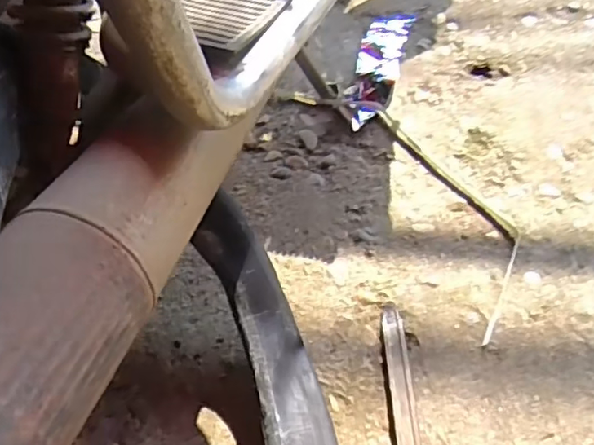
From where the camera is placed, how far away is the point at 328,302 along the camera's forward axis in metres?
0.73

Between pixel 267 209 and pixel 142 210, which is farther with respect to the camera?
pixel 267 209

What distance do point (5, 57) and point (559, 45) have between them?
0.96 m

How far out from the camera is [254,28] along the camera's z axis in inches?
13.75

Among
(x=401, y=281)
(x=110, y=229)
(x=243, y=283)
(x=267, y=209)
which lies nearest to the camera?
(x=110, y=229)

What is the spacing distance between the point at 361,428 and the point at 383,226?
10.82 inches

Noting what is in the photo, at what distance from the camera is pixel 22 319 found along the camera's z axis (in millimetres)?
253

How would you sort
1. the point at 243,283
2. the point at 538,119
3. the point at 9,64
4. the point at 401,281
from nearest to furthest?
the point at 9,64 → the point at 243,283 → the point at 401,281 → the point at 538,119

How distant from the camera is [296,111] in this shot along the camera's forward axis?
95.0cm

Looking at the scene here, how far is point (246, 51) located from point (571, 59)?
0.85 metres

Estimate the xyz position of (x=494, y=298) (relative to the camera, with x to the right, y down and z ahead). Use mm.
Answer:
(243, 94, 721)

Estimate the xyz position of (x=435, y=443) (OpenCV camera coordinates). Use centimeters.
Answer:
(14.9, 23.9, 62.9)

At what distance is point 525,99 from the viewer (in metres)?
0.95

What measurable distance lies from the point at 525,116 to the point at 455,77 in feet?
0.47

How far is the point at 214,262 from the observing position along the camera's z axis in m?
0.64

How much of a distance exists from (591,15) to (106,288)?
1.09 metres

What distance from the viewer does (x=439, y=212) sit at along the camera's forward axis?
2.643ft

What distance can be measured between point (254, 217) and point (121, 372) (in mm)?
274

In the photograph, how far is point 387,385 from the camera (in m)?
0.66

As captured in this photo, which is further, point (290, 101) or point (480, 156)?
point (290, 101)

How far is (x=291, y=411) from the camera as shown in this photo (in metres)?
0.62

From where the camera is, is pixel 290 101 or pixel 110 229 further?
pixel 290 101

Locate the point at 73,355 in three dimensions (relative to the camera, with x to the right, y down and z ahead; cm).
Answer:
(-10.2, 6.1, 26.1)
